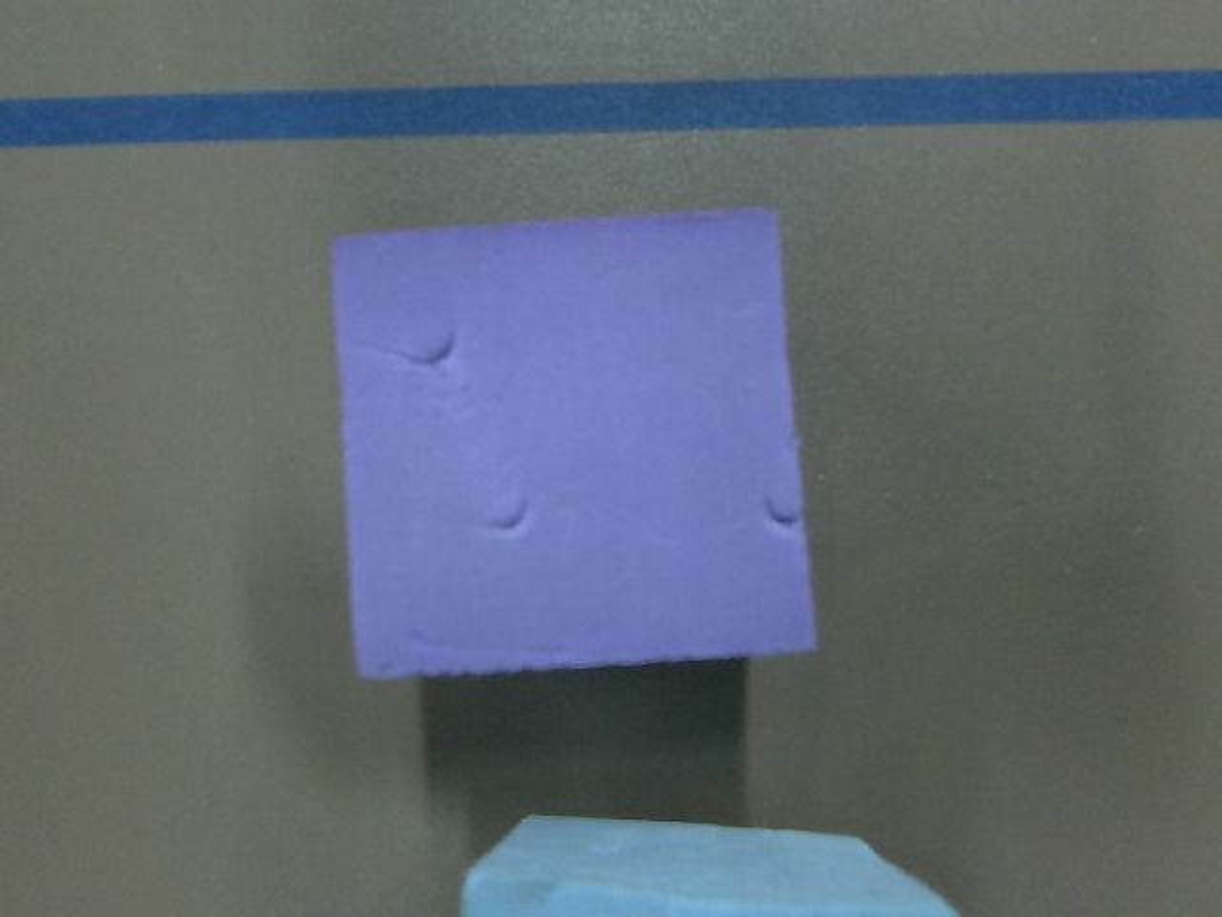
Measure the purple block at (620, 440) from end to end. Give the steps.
Real size ≈ 5.9 cm
Opposite edges: (346, 458), (794, 429)
Apparent size = √((794 − 346)² + (458 − 429)²) = 449 px
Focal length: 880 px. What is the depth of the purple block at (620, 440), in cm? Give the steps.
Distance from the camera = focal length × real size / apparent size = 880 × 5.9 / 449 = 11.6 cm
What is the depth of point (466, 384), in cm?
11.6
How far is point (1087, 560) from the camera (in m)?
0.173
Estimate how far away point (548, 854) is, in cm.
13.1
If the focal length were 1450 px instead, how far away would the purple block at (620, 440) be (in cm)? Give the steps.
Distance from the camera = focal length × real size / apparent size = 1450 × 5.9 / 449 = 19.1 cm
